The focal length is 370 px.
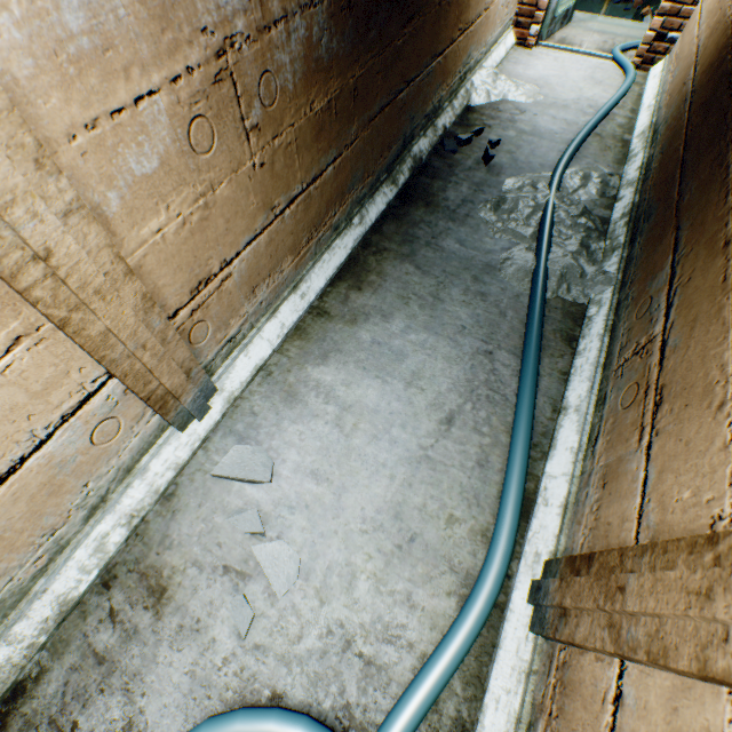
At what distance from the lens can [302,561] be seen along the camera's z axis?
1.54 m

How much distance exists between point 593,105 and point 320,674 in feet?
16.4

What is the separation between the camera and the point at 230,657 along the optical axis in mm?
1374

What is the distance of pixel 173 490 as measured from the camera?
1687 millimetres

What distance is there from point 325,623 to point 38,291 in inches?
57.6

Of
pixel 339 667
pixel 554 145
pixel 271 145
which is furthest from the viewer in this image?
pixel 554 145

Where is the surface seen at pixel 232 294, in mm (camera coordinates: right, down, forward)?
(-614, -329, 1687)

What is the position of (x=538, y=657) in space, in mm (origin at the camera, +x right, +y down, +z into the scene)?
(587, 993, 1249)

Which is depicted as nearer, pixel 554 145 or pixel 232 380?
pixel 232 380

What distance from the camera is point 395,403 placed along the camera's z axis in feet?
6.32

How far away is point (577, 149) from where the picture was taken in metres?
3.09

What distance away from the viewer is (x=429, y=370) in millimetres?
2035

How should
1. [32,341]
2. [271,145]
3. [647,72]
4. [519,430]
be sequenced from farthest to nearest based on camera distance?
[647,72]
[519,430]
[271,145]
[32,341]

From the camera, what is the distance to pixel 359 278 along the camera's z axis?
2.39m

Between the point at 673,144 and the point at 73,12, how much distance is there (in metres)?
3.08

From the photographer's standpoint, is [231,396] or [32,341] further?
[231,396]

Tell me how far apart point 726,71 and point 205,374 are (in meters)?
3.15

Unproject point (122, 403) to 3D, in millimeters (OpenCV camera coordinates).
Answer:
(-908, 139, 1367)

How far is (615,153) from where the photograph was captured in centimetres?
320

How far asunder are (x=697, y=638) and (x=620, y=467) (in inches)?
26.4

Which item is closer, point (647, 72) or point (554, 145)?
point (554, 145)

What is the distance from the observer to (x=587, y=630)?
1007 millimetres

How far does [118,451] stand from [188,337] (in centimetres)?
52
